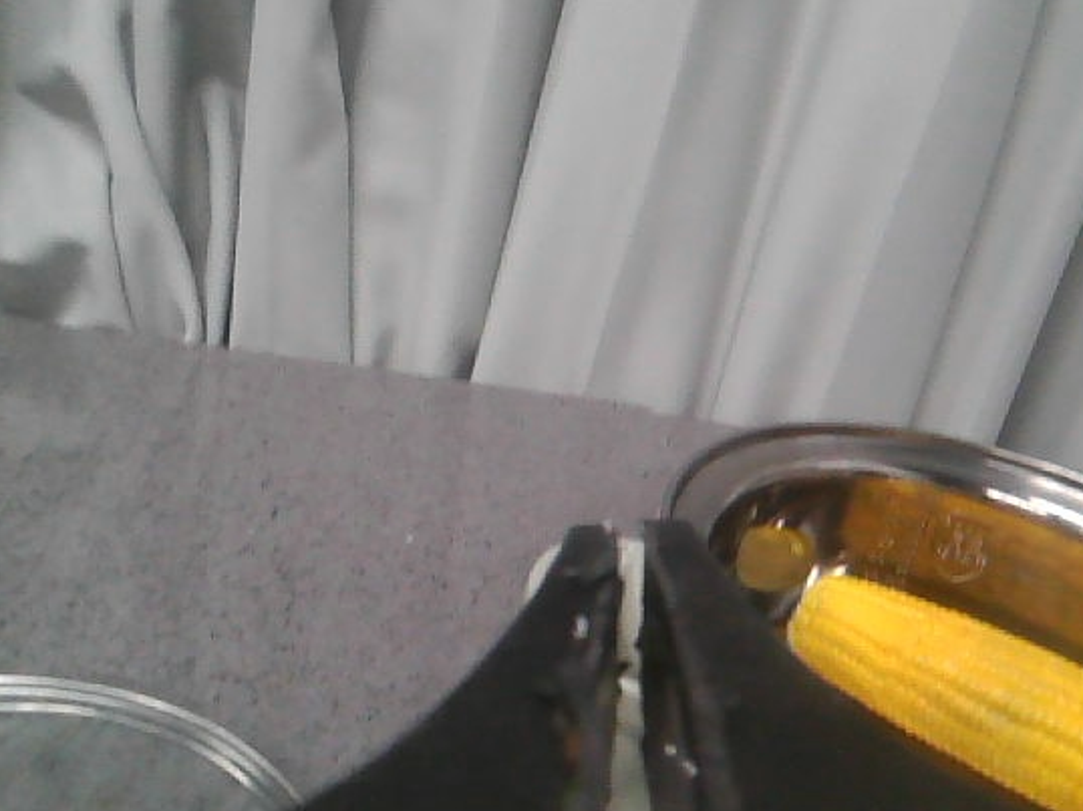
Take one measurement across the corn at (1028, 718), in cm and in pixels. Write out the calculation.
Real span ~ 4.7 cm
Edges: (997, 781), (1059, 656)
Span in the image = sqrt((1059 - 997)**2 + (781 - 656)**2) = 140 px
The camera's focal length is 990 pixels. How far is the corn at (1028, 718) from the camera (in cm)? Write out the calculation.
Distance = focal length * real span / span in the image = 990 * 4.7 / 140 = 33.2 cm
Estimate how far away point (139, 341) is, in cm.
64.7
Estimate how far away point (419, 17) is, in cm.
61.3
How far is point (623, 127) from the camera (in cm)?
62.1
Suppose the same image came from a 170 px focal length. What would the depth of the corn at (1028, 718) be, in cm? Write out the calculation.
Distance = focal length * real span / span in the image = 170 * 4.7 / 140 = 5.7 cm
